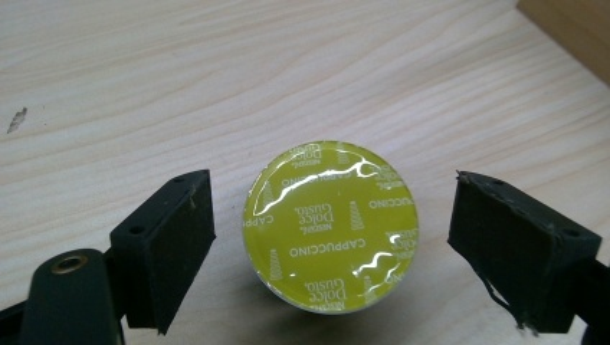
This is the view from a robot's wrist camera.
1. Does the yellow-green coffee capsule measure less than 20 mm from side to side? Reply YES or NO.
NO
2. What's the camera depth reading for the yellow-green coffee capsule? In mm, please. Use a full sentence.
Measured from the camera, the yellow-green coffee capsule is 92 mm away.
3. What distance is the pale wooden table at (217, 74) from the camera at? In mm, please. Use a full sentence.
Measured from the camera, the pale wooden table is 173 mm away.
